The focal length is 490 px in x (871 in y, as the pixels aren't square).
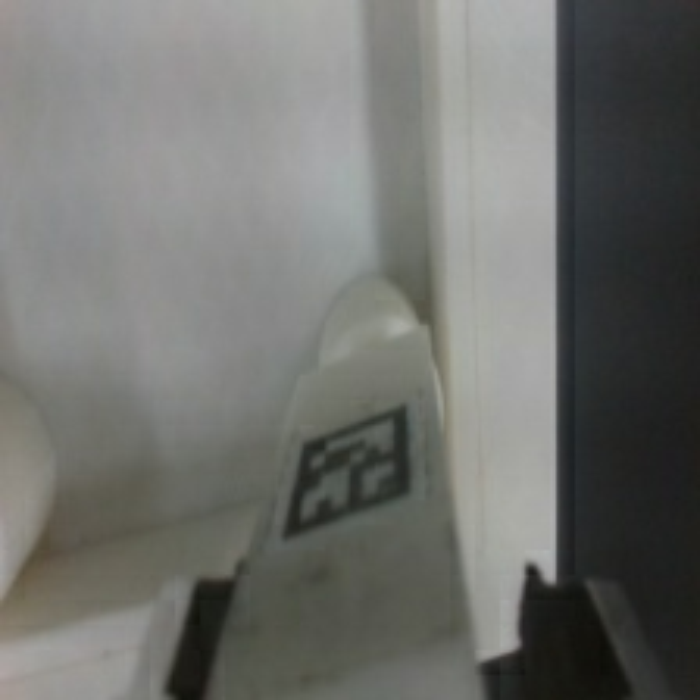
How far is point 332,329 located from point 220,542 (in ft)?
0.162

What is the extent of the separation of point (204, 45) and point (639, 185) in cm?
12.9

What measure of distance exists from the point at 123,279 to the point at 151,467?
33mm

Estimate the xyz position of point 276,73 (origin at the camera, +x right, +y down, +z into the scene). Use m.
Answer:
(-0.022, -0.042, 0.137)

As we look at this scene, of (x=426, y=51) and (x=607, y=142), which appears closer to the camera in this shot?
(x=426, y=51)

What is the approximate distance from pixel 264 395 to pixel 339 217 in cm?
3.8

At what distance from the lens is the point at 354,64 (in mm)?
137

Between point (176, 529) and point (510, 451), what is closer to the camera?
point (510, 451)

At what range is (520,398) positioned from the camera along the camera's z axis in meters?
0.130

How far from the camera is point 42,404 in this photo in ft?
0.484

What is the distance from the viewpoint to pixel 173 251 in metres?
0.143

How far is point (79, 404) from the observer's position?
0.148 metres

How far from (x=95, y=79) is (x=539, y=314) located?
123 mm

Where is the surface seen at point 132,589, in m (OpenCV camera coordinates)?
(-0.062, 0.038, 0.138)

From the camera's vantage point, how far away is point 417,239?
146 millimetres

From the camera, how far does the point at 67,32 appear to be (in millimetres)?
132

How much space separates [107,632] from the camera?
0.439 ft

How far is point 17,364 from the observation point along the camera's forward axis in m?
0.145

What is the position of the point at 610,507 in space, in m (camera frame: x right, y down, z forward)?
(0.087, 0.031, 0.169)
